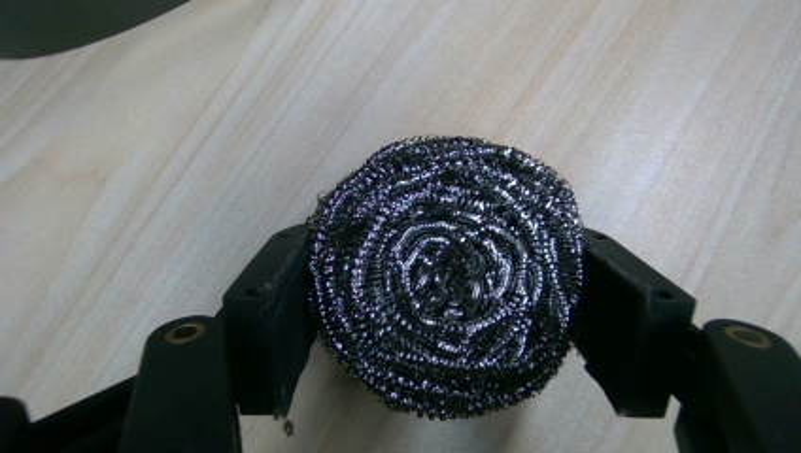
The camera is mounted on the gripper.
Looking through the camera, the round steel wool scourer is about 0.079 metres away.
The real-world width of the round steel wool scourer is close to 0.053 metres.
